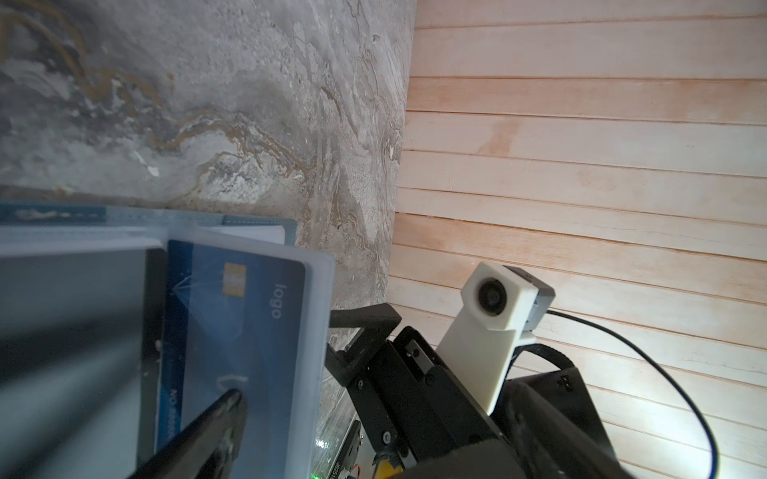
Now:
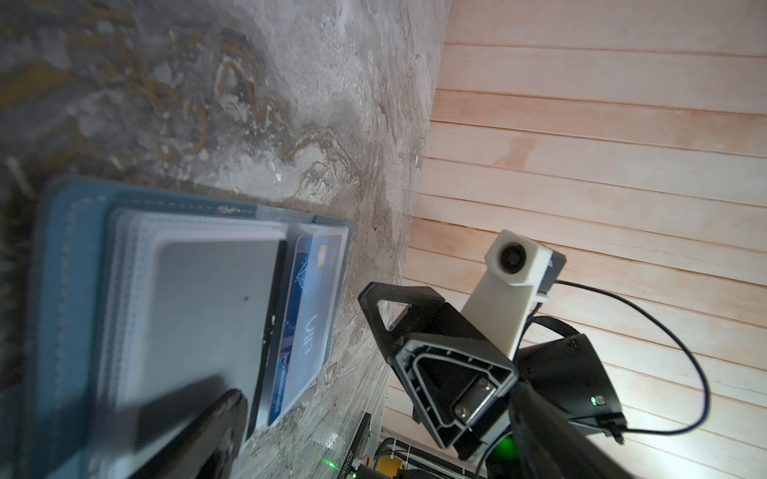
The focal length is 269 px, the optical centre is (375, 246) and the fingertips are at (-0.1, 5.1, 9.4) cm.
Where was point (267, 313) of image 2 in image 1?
[144, 338]
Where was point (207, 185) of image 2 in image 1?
[3, 184]
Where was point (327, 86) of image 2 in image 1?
[228, 61]
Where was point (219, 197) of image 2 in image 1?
[32, 199]
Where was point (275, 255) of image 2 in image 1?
[143, 267]
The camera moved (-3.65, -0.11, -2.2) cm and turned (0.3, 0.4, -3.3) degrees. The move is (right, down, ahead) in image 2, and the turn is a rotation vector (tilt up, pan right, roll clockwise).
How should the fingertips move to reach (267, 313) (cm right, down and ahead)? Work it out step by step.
Match in image 1: (144, 338)
Lens distortion: small
Without the rotation = (144, 338) rotated by (-0.3, -0.4, 3.3) degrees = (135, 327)
Shift in x = 135 − 267 = -132 px
Pixels from centre = 135 − 375 = -240 px
Depth = (focal length × move right − pixels from centre × move ahead) ÷ shift = (269 × (-3.65) − (-240) × (-2.2)) ÷ (-132) = (-981.85 − 528) ÷ (-132) = -1509.85 ÷ (-132) = 11.4 cm
Right of the camera ≈ -4.6 cm
Down from the camera ≈ 2.6 cm
Offset = (right, down, depth) − fingertips = (-4.6, 2.6, 11.4) − (-0.1, 5.1, 9.4) = (-4.5, -2.5, 2.0) cm
Between the fingers? no
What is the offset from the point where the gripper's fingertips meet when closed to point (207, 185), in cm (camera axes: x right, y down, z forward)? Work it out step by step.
Match in image 1: (3, 184)
Lens distortion: small
Without the rotation = (3, 184) rotated by (-0.3, -0.4, 3.3) degrees = (2, 163)
Shift in x = 2 − 207 = -205 px
Pixels from centre = 2 − 375 = -373 px
Depth = (focal length × move right − pixels from centre × move ahead) ÷ shift = (269 × (-3.65) − (-373) × (-2.2)) ÷ (-205) = (-981.85 − 820.6) ÷ (-205) = -1802.45 ÷ (-205) = 8.8 cm
Right of the camera = (x − centre x) × depth ÷ focal length = (207 − 375) × 8.8 ÷ 269 = -5.5 cm
Down from the camera = (y − centre y) × depth ÷ focal length = (185 − 246) × 8.8 ÷ 269 = -2.0 cm
Offset = (right, down, depth) − fingertips = (-5.5, -2.0, 8.8) − (-0.1, 5.1, 9.4) = (-5.4, -7.1, -0.6) cm
Between the fingers? no
